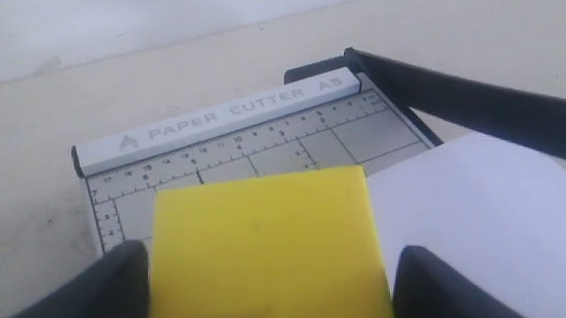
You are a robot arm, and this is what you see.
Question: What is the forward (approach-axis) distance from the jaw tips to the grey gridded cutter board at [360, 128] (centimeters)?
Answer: 15.6 cm.

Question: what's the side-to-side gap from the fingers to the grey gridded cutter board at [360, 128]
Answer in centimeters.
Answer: Right 5.1 cm.

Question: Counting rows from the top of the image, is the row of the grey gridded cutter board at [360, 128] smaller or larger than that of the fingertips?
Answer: Smaller.

